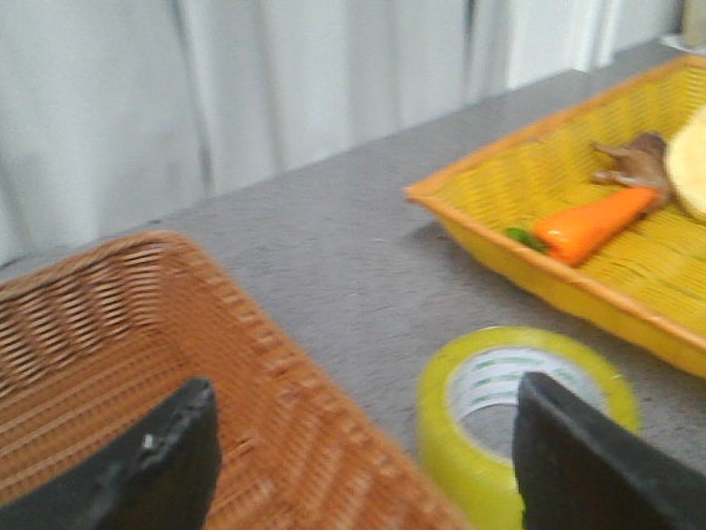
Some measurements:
Straight-line range from the fingertips to the yellow tape at <473, 375>: 0.245 m.
To reach the brown wicker basket at <78, 344>, the hand has to go left.
Along the tool axis, the brown wicker basket at <78, 344> sits beyond the tool tip by 0.275 m.
